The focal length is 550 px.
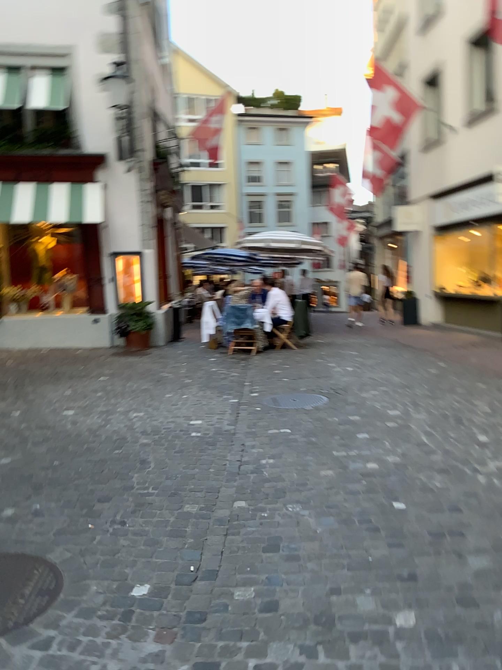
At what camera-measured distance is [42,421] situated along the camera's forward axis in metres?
4.99

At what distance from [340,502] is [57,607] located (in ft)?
5.37

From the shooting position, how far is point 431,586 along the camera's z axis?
2354 millimetres

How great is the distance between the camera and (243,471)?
12.7 ft

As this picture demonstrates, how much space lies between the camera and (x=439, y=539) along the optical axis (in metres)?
2.75

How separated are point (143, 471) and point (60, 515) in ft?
2.65

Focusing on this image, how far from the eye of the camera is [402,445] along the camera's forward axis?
422 centimetres

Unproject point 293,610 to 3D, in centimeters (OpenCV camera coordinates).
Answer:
(17, 114, 224)

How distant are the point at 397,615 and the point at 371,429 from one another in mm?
2552

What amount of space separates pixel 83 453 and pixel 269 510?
172 cm

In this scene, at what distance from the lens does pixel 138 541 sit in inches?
111

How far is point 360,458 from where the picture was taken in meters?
3.98

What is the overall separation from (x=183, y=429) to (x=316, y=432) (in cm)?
116

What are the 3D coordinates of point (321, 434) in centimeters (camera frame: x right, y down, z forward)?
(60, 89, 461)

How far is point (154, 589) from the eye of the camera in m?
2.41

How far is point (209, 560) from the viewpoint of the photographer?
2.65 m

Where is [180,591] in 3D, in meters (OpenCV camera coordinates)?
(-0.30, 1.14, 2.39)
